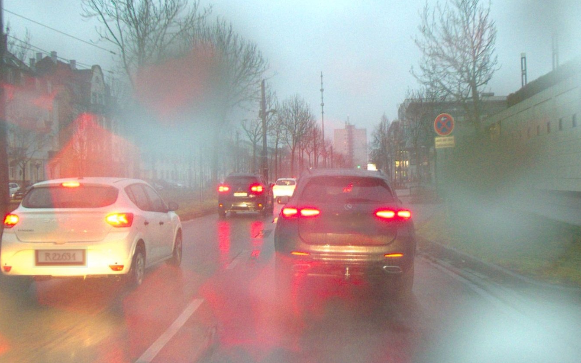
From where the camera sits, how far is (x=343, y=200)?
8392 millimetres

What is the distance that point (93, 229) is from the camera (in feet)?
28.6

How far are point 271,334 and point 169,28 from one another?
18171 millimetres

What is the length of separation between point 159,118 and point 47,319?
187 ft

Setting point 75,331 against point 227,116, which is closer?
point 75,331

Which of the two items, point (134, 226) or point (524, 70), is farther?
point (524, 70)

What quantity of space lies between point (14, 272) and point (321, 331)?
12.4 feet

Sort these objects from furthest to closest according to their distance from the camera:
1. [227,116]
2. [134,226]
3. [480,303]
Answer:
[227,116] → [134,226] → [480,303]

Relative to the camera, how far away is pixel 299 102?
8.35 m

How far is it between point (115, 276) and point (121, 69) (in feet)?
51.1

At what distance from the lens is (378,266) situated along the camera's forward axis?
27.2 ft

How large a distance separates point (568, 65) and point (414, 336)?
3154 cm

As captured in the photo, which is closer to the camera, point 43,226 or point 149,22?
point 43,226

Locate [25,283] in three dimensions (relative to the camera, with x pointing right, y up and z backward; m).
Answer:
(-3.17, -1.16, -8.66)

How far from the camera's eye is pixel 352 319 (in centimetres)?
822

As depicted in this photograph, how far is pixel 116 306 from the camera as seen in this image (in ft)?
28.5

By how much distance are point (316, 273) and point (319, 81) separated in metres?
2.16

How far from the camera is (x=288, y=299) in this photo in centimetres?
830

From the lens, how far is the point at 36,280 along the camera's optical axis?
8.66 metres

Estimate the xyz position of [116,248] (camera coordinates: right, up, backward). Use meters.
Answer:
(-2.12, -0.78, -8.76)

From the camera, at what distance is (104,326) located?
8587 millimetres

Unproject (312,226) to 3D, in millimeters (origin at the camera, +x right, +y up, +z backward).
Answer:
(269, -509, -8355)

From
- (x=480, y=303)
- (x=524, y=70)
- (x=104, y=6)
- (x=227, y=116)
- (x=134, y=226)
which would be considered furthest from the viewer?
(x=227, y=116)
